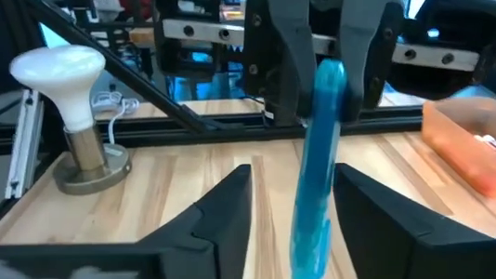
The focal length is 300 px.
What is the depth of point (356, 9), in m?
0.138
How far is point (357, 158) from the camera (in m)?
0.467
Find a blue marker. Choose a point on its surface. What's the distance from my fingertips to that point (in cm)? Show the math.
Where the fingertips would meet: pixel (299, 179), depth ≈ 10.9 cm
Blue marker: pixel (311, 224), depth ≈ 10.3 cm
Forward = object depth - fingertip depth = 10.3 - 10.9 = -0.6 cm
Right of the fingertips ≈ 0.4 cm
Down from the fingertips ≈ 1.4 cm
Total distance = sqrt(forward^2 + right^2 + down^2) = sqrt((-0.6)^2 + 0.4^2 + 1.4^2) = 1.6 cm
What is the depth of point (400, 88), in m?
0.184
